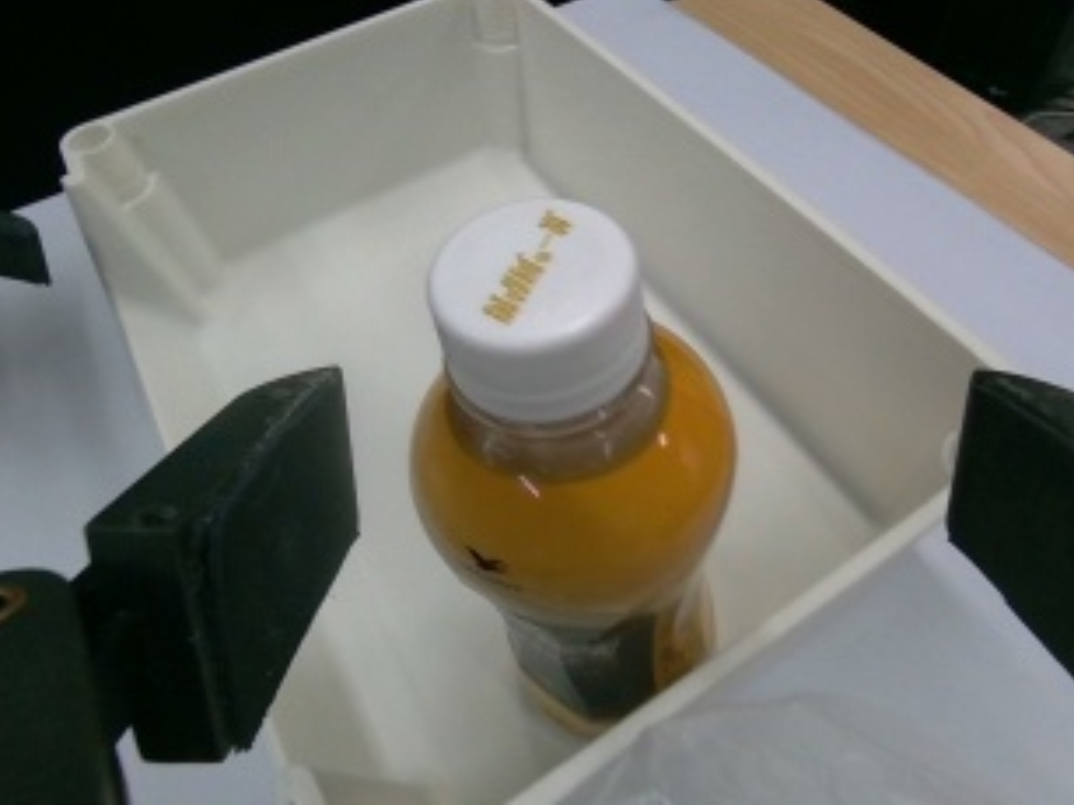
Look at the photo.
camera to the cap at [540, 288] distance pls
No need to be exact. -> 10 cm.
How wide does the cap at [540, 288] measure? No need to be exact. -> 3 cm.
